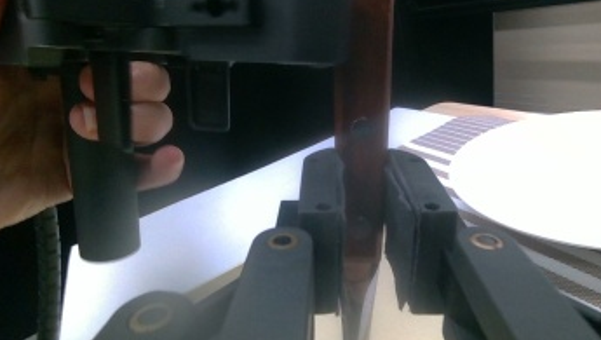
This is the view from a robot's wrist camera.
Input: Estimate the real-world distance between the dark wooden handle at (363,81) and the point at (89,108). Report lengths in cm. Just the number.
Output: 12.7
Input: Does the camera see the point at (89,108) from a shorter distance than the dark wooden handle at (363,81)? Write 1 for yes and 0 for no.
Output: 0
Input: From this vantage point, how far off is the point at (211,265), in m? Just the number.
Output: 0.347
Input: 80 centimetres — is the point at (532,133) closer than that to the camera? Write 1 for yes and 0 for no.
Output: 1
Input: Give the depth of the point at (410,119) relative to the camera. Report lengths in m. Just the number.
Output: 0.554
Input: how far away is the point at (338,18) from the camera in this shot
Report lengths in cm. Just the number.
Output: 7.8
